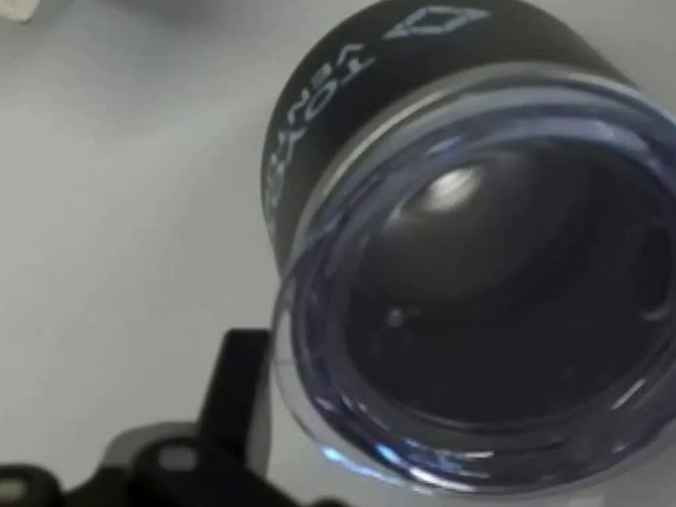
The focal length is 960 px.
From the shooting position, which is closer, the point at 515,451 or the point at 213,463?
the point at 213,463

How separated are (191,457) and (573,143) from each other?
0.078 meters

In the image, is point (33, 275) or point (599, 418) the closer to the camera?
point (599, 418)

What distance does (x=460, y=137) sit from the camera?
0.494 ft

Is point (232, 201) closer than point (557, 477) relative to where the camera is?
No

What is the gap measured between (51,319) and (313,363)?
0.143m

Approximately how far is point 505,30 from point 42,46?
0.136 m

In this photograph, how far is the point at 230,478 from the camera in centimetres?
11.1

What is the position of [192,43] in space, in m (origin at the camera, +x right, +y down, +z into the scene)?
(-0.039, -0.056, 0.256)

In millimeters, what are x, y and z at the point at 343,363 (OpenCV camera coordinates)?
(1, 19, 167)

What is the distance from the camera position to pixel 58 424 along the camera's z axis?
0.974 feet

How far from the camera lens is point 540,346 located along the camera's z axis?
17.8 centimetres

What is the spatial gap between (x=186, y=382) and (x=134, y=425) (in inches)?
0.88

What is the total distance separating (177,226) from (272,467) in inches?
3.41

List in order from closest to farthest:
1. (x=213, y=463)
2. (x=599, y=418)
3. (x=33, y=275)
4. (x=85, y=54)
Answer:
(x=213, y=463), (x=599, y=418), (x=85, y=54), (x=33, y=275)

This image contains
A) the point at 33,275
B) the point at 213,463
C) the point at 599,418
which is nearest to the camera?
the point at 213,463

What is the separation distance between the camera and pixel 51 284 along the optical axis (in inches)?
10.99

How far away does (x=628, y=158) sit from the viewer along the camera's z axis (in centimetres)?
15.3

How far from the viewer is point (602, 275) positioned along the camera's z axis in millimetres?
174

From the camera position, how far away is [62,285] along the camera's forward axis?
11.01 inches

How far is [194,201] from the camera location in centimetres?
27.3

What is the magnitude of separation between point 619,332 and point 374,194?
54 mm

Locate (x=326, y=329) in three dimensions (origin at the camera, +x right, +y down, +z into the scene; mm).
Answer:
(-2, 13, 163)
